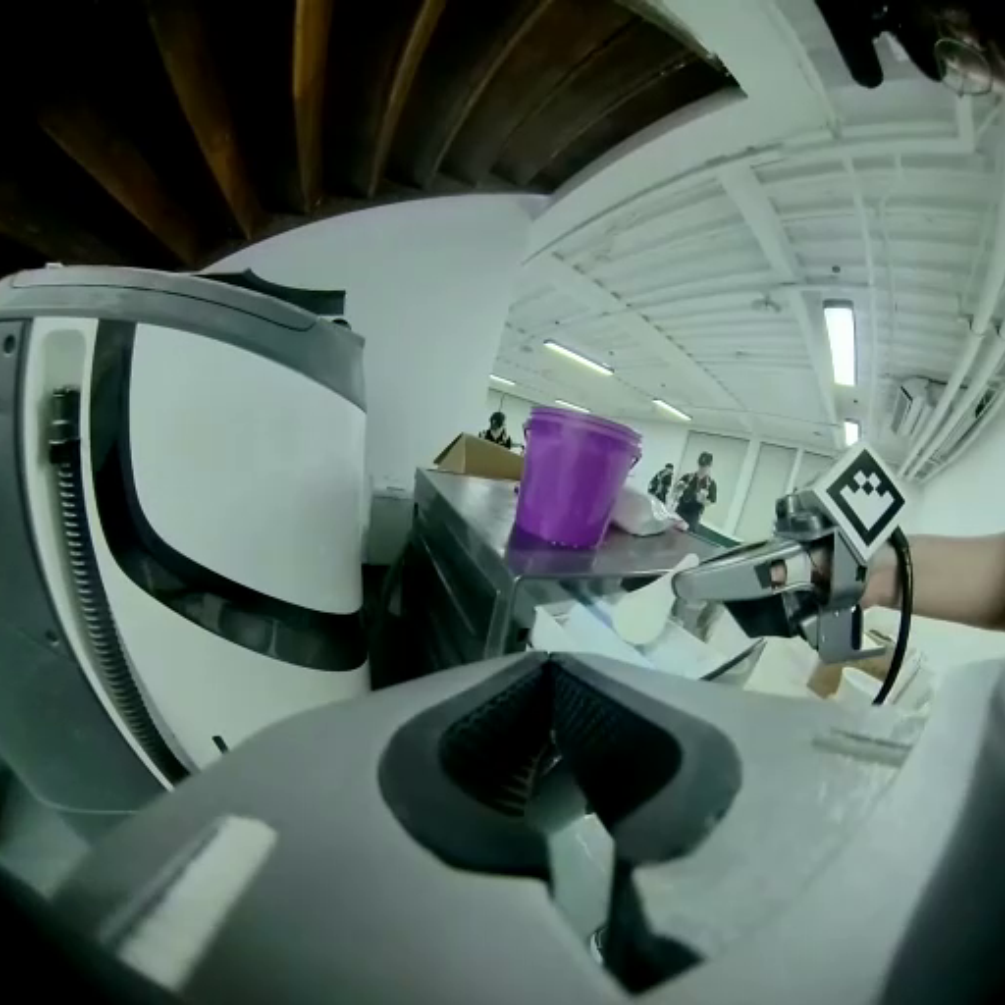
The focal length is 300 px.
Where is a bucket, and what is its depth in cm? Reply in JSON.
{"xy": [578, 477], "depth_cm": 36.5}
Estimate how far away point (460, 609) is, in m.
0.357
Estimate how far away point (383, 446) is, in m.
1.442
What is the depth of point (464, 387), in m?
1.618
